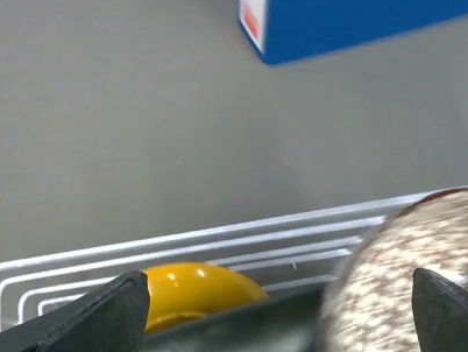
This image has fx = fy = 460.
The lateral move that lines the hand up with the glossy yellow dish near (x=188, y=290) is 2.5in to the left.
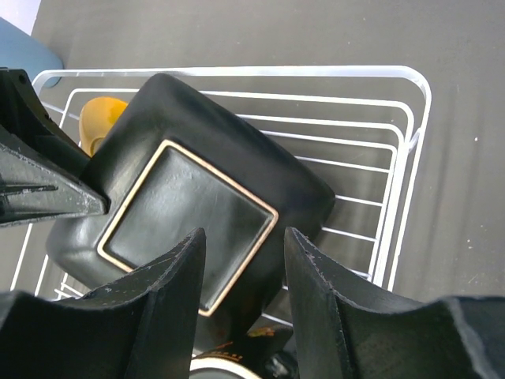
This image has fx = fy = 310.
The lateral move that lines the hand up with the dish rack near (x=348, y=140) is 3.8in to the right.
